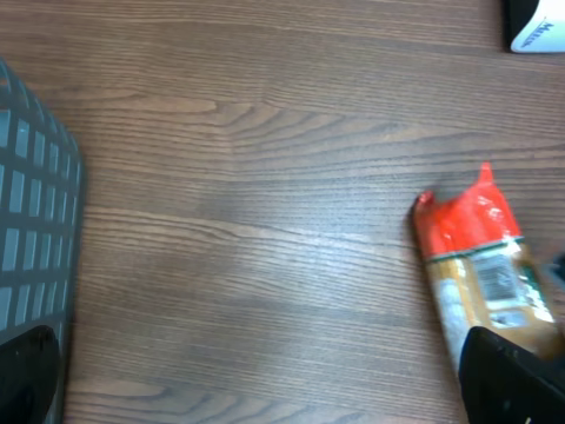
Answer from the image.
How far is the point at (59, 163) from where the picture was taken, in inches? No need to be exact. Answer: 11 inches
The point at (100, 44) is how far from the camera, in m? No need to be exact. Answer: 0.39 metres
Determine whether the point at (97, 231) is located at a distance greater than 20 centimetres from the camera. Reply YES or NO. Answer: YES
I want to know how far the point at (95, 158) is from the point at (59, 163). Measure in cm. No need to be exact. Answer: 9 centimetres
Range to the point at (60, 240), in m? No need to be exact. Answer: 0.30 metres
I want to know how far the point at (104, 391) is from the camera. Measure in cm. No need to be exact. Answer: 34 centimetres
